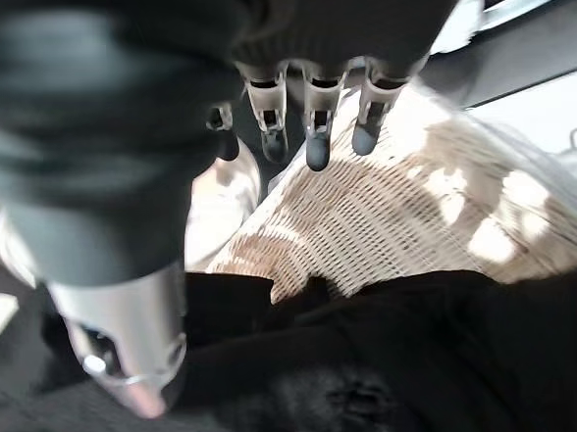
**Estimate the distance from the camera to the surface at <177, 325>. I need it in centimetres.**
7.4 cm, roughly.

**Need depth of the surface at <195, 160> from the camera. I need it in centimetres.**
The depth is 5.9 cm.

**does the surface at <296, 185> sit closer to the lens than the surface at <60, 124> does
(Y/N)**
N

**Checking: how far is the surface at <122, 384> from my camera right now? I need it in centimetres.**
Approximately 6.9 cm.

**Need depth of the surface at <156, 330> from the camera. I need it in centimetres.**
Close to 6.8 cm.

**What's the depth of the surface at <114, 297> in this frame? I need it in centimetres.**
The camera is 6.1 cm from the surface at <114, 297>.

